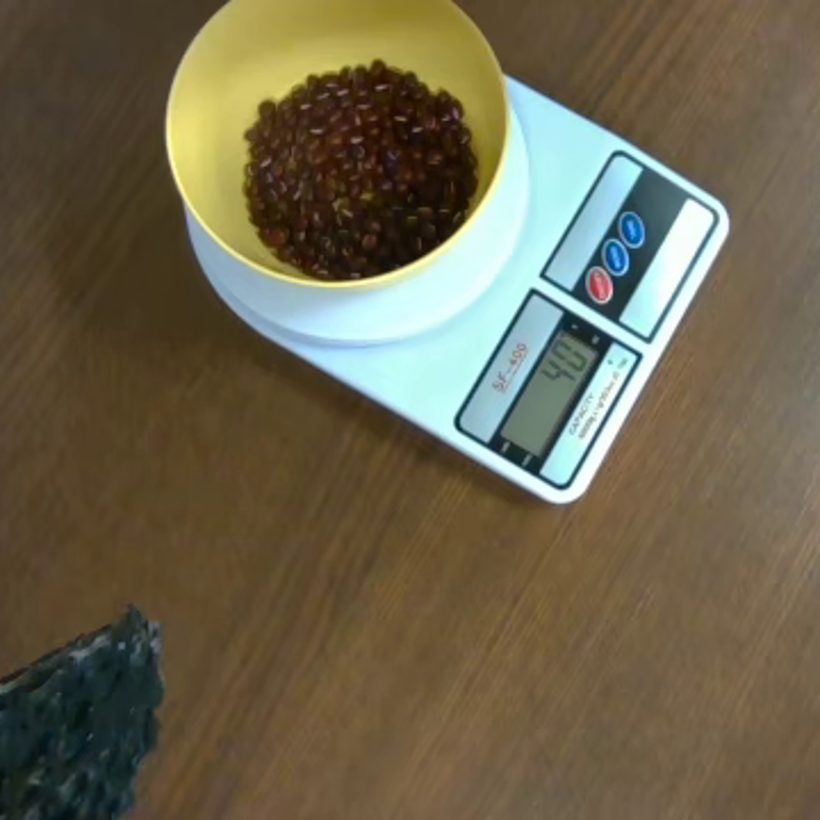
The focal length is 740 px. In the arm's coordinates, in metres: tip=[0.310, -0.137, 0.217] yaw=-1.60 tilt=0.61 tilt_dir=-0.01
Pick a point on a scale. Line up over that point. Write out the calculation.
Scale: at (504, 349)
Where the gripper would land: (517, 568)
Offset right in the image ≈ -0.007 m
Offset up in the image ≈ 0.092 m
Image right, in the arm's axes = (cos(yaw), sin(yaw)) = (cos(-1.60), sin(-1.60)) = (-0.029, -1.000)
Image up, in the arm's axes = (-sin(yaw), cos(yaw)) = (1.000, -0.029)
Move = offset right × image right + offset up × image up = -0.007 × (-0.029, -1.000) + 0.092 × (1.000, -0.029) = (0.092, 0.004) m
Target = tip + move = (0.310, -0.137) + (0.092, 0.004) = (0.402, -0.133) m
Length of the move = √(0.092² + 0.004²) = 0.092 m
Already lined up (within 0.02 m)? 0.092 ≥ 0.02, so no
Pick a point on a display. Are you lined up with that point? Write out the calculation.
Display: at (566, 365)
Where the gripper would land: (517, 568)
Offset right in the image ≈ 0.020 m
Offset up in the image ≈ 0.086 m
Image right, in the arm's axes = (cos(yaw), sin(yaw)) = (cos(-1.60), sin(-1.60)) = (-0.029, -1.000)
Image up, in the arm's axes = (-sin(yaw), cos(yaw)) = (1.000, -0.029)
Move = offset right × image right + offset up × image up = 0.020 × (-0.029, -1.000) + 0.086 × (1.000, -0.029) = (0.085, -0.022) m
Target = tip + move = (0.310, -0.137) + (0.085, -0.022) = (0.395, -0.159) m
Length of the move = √(0.085² + (-0.022)²) = 0.088 m
Lined up (within 0.02 m)? 0.088 ≥ 0.02, so no
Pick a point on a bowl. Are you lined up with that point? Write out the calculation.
Bowl: at (272, 42)
Where the gripper would land: (517, 568)
Offset right in the image ≈ -0.096 m
Offset up in the image ≈ 0.200 m
Image right, in the arm's axes = (cos(yaw), sin(yaw)) = (cos(-1.60), sin(-1.60)) = (-0.029, -1.000)
Image up, in the arm's axes = (-sin(yaw), cos(yaw)) = (1.000, -0.029)
Move = offset right × image right + offset up × image up = -0.096 × (-0.029, -1.000) + 0.200 × (1.000, -0.029) = (0.203, 0.090) m
Target = tip + move = (0.310, -0.137) + (0.203, 0.090) = (0.513, -0.047) m
Length of the move = √(0.203² + 0.090²) = 0.222 m
Lined up (within 0.02 m)? 0.222 ≥ 0.02, so no
